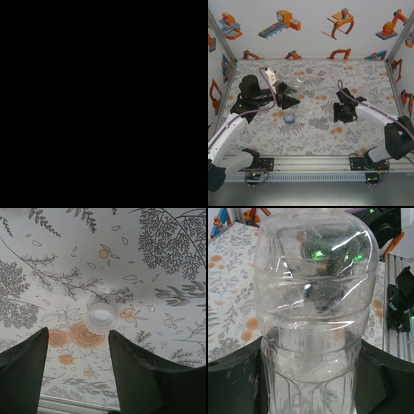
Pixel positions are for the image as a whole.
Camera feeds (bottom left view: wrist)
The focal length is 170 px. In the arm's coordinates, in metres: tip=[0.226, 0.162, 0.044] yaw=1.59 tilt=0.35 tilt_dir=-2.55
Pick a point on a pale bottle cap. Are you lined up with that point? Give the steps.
Pale bottle cap: at (101, 318)
Going straight down, the gripper lands at: (85, 311)
Error right in the image ≈ 0.018 m
Error up in the image ≈ -0.001 m
Image right, in the arm's axes = (cos(yaw), sin(yaw)) = (cos(1.59), sin(1.59)) = (-0.019, 1.000)
Image up, in the arm's axes = (-sin(yaw), cos(yaw)) = (-1.000, -0.019)
Move = error right × image right + error up × image up = 0.018 × (-0.019, 1.000) + (-0.001) × (-1.000, -0.019) = (0.001, 0.018) m
Target = tip + move = (0.226, 0.162) + (0.001, 0.018) = (0.227, 0.180) m
Length of the move = √(0.001² + 0.018²) = 0.018 m
Lined up (within 0.02 m)? 0.018 < 0.02, so yes
